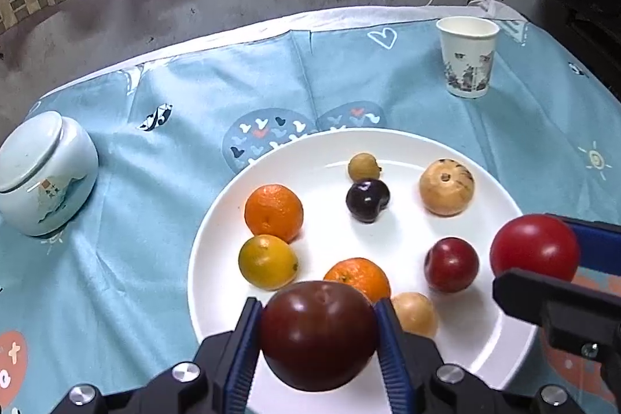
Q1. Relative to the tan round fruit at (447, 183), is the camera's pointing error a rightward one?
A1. No

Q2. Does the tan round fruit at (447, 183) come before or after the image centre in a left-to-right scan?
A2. After

